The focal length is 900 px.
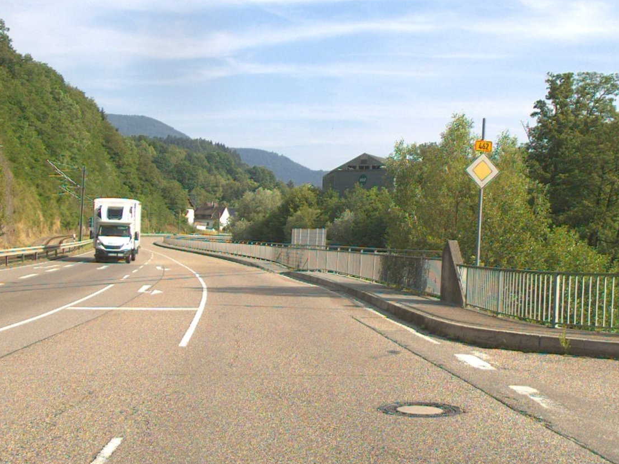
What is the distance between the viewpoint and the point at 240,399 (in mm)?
9009

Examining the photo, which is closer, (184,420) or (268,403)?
(184,420)

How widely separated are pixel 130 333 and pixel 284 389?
6.66 m

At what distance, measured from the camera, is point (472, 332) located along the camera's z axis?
14870mm

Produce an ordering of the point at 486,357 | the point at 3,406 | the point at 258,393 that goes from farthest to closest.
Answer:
the point at 486,357 → the point at 258,393 → the point at 3,406

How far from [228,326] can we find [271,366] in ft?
19.8

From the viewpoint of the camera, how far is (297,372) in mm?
11041

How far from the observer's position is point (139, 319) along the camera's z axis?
18.8 meters

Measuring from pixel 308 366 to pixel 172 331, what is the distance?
5.21m

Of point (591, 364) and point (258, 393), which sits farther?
point (591, 364)

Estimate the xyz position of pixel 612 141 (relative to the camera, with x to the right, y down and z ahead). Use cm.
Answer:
(2640, -749, 7772)

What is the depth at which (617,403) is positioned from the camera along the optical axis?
8988 mm

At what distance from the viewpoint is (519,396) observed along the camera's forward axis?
367 inches

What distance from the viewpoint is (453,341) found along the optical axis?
15.2 m

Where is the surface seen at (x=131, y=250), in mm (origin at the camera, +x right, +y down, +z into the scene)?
(-10824, 1076, 55126)

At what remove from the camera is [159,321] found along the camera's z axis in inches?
731

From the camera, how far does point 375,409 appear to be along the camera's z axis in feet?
28.2

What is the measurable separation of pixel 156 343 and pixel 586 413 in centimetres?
744

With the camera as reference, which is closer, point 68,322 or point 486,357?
point 486,357

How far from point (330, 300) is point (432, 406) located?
16616 millimetres

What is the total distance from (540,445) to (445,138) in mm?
20425

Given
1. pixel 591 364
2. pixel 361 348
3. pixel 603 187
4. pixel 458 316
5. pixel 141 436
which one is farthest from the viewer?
pixel 603 187

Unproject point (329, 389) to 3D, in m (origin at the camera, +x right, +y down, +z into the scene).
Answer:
(0.22, 1.62, 9.73)
